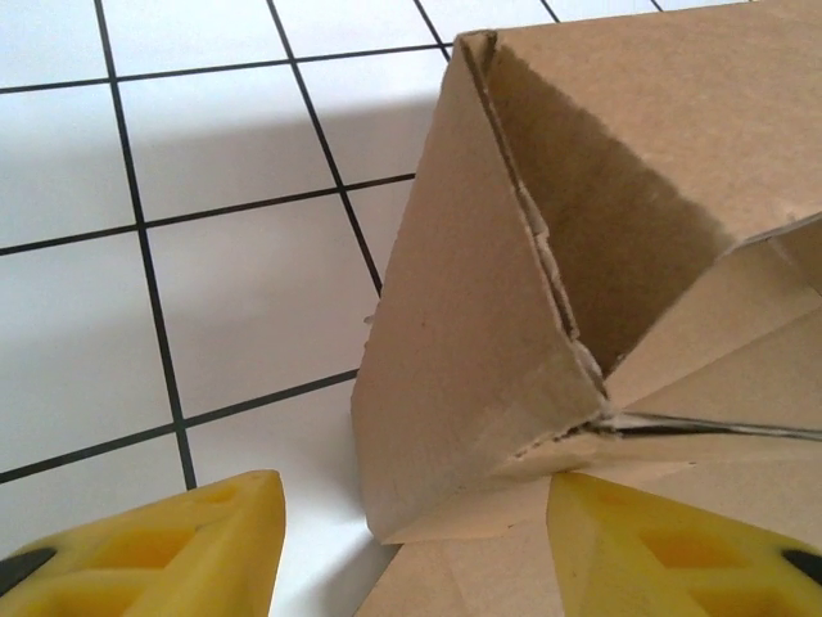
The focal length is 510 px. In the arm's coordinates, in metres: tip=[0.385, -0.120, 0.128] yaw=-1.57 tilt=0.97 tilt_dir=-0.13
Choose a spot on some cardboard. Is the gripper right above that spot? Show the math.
Cardboard: at (495, 577)
Spot straight below the gripper: (359, 544)
Gap right in the image ≈ 0.053 m
Gap up in the image ≈ -0.012 m
Image right, in the arm's axes = (cos(yaw), sin(yaw)) = (cos(-1.57), sin(-1.57)) = (0.001, -1.000)
Image up, in the arm's axes = (-sin(yaw), cos(yaw)) = (1.000, 0.001)
Move = gap right × image right + gap up × image up = 0.053 × (0.001, -1.000) + (-0.012) × (1.000, 0.001) = (-0.012, -0.053) m
New position = tip + move = (0.385, -0.120) + (-0.012, -0.053) = (0.373, -0.173) m
Length of the move = √((-0.012)² + (-0.053)²) = 0.054 m
Lined up (within 0.02 m)? 0.054 ≥ 0.02, so no
